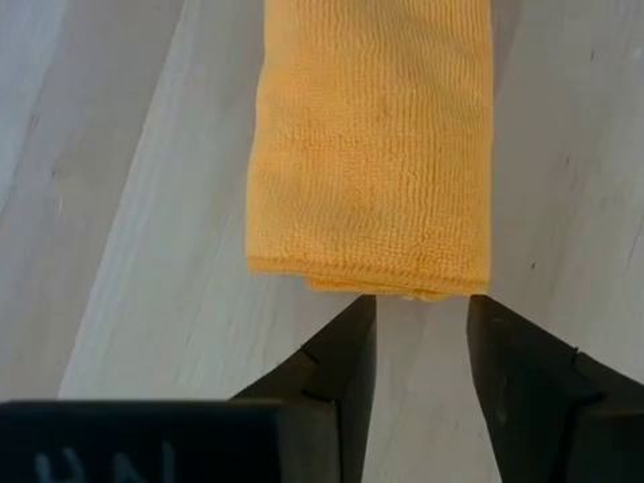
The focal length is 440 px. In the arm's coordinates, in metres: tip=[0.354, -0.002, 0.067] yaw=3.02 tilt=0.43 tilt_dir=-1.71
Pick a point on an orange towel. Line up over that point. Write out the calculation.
Orange towel: pixel (370, 173)
Where the gripper would land: (403, 304)
Error right in the image ~ -0.013 m
Error up in the image ~ 0.045 m
Image right, in the arm's axes = (cos(yaw), sin(yaw)) = (cos(3.02), sin(3.02)) = (-0.993, 0.121)
Image up, in the arm's axes = (-sin(yaw), cos(yaw)) = (-0.121, -0.993)
Move = error right * image right + error up * image up = -0.013 * (-0.993, 0.121) + 0.045 * (-0.121, -0.993) = (0.007, -0.046) m
New position = tip + move = (0.354, -0.002) + (0.007, -0.046) = (0.361, -0.048) m
Length of the move = sqrt(0.007**2 + (-0.046)**2) = 0.047 m
Lined up to begin with (within 0.02 m)? 0.047 >= 0.02, so no
